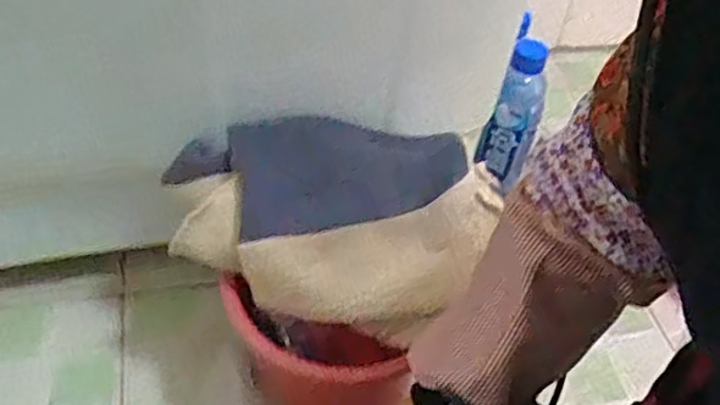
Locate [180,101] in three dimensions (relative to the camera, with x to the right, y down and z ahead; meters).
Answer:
(-0.153, -0.086, 0.592)

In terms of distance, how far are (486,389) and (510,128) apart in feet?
1.492

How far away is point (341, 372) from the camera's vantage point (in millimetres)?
550

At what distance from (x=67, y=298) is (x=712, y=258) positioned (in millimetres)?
626

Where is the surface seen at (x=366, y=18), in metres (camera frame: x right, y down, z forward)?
(0.006, -0.158, 0.598)

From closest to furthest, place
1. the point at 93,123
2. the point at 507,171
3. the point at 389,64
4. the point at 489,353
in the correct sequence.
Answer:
the point at 489,353, the point at 93,123, the point at 389,64, the point at 507,171

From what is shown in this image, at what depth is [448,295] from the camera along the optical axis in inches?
21.32

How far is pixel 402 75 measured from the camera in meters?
0.654

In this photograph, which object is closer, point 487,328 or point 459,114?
point 487,328

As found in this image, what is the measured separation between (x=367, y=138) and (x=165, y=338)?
31.3 cm

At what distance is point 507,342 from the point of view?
16.38 inches

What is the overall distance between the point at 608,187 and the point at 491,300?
0.420ft

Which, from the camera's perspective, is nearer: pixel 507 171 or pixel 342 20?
pixel 342 20

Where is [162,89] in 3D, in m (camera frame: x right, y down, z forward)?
(-0.162, -0.093, 0.572)

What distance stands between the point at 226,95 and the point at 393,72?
0.514 feet

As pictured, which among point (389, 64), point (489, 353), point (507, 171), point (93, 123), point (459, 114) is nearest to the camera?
point (489, 353)

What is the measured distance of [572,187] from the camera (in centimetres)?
38.6

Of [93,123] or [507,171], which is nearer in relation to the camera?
[93,123]

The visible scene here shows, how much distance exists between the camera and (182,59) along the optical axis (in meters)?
0.550

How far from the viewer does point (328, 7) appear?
0.573m

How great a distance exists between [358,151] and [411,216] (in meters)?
0.085

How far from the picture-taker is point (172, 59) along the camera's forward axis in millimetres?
546

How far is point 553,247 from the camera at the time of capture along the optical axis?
40.9 cm
